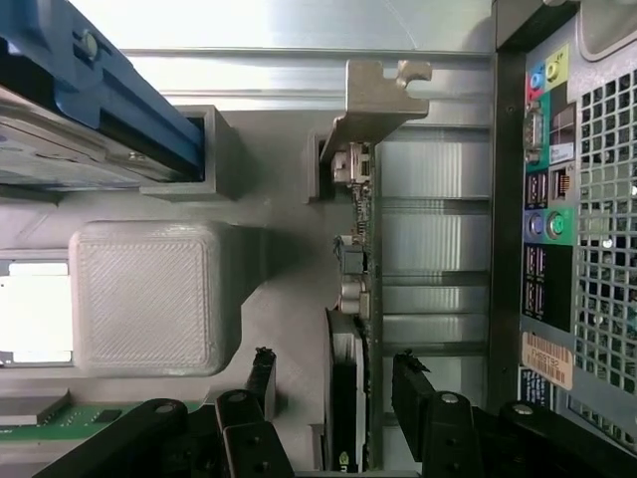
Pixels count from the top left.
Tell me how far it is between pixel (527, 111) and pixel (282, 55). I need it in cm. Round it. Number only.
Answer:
13
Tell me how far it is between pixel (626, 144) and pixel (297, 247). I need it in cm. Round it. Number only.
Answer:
14
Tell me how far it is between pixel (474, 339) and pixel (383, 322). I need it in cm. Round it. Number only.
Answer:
5
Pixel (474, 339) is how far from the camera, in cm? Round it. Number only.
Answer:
22
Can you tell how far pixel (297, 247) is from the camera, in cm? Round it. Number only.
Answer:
21
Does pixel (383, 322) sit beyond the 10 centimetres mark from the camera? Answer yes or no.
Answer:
yes
